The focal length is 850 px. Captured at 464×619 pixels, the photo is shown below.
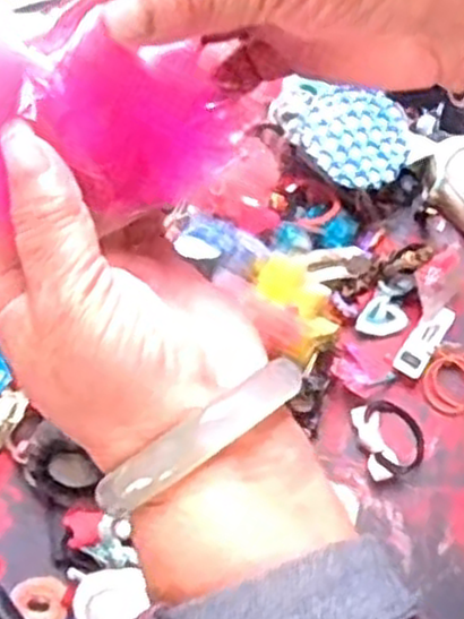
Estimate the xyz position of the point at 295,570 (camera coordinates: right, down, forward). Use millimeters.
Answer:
(19, 75, 248)

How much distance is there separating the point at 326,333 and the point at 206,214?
149 mm

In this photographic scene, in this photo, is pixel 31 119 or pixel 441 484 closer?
pixel 31 119

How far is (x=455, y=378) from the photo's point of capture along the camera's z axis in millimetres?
763

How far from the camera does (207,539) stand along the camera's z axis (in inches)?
9.91

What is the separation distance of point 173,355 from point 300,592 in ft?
0.257

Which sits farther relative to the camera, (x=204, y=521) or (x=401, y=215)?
(x=401, y=215)

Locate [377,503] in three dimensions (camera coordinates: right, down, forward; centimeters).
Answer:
(13.2, 17.3, 75.9)

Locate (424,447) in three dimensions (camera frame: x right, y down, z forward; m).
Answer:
(0.175, 0.124, 0.756)

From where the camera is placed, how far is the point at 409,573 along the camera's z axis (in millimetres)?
749

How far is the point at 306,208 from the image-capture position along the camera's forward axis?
78.3cm

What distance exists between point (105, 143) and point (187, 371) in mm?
80

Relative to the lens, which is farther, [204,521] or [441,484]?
[441,484]

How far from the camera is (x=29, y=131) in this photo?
0.270 metres

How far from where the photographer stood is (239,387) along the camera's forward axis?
27.0cm

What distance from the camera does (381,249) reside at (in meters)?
0.783

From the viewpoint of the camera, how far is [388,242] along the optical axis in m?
0.788

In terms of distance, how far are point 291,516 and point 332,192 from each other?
0.552m

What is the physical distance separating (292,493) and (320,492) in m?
0.012

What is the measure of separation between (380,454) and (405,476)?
31mm

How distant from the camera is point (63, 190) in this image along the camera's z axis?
0.270 meters
